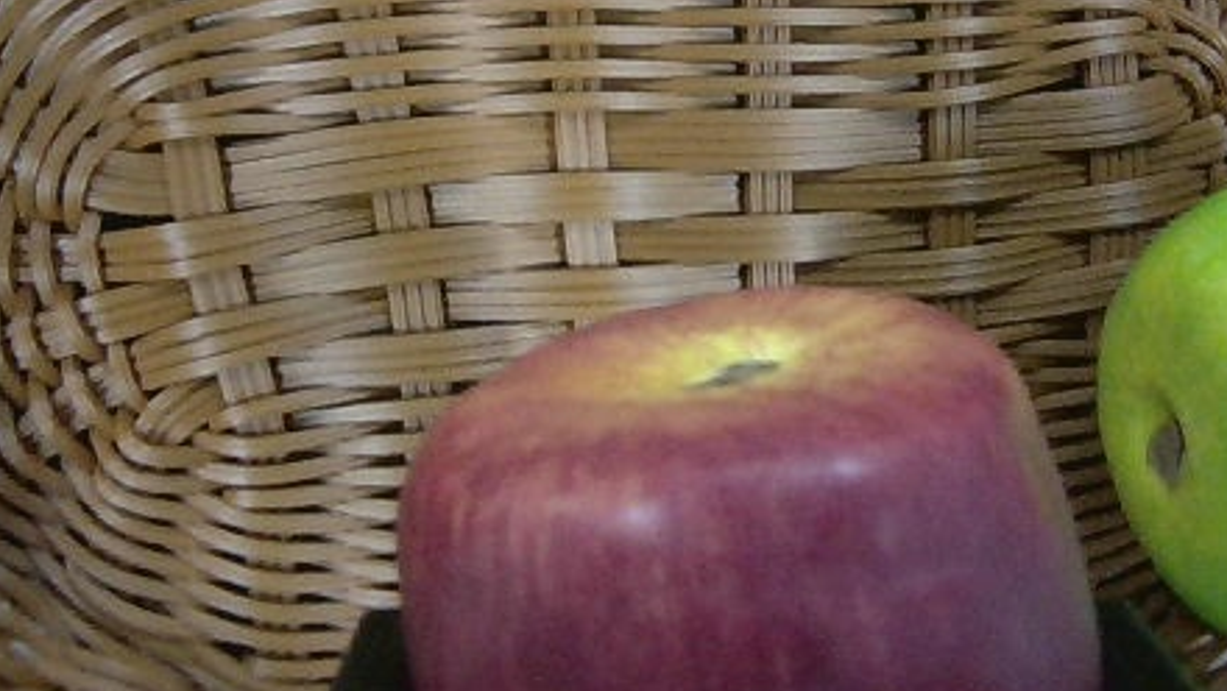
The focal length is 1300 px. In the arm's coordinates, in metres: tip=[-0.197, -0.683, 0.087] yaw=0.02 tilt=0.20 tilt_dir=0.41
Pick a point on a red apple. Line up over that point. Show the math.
Red apple: pixel (751, 611)
Where the gripper would land: (739, 656)
Offset right in the picture ≈ -0.008 m
Offset up in the picture ≈ 0.018 m
Picture right, in the arm's axes = (cos(yaw), sin(yaw)) = (cos(0.02), sin(0.02)) = (1.000, 0.020)
Picture up, in the arm's axes = (-sin(yaw), cos(yaw)) = (-0.020, 1.000)
Move = offset right × picture right + offset up × picture up = -0.008 × (1.000, 0.020) + 0.018 × (-0.020, 1.000) = (-0.008, 0.018) m
Target = tip + move = (-0.197, -0.683) + (-0.008, 0.018) = (-0.205, -0.665) m
Distance to move = √((-0.008)² + 0.018²) = 0.01970 m
Lined up to begin with (within 0.02 m)? 0.01970 < 0.02, so yes
